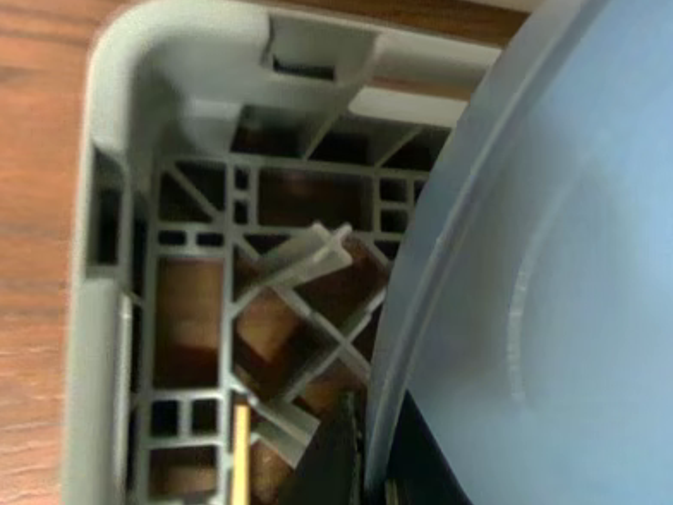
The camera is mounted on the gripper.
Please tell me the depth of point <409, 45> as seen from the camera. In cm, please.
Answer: Looks like 15.1cm.
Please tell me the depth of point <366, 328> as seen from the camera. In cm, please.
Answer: Looks like 22.6cm.
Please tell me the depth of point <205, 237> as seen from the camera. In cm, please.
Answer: Looks like 21.2cm.
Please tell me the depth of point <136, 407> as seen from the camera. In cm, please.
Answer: Looks like 19.4cm.
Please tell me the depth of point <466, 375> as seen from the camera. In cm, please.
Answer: Looks like 10.9cm.
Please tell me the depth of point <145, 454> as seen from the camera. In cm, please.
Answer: Looks like 19.3cm.
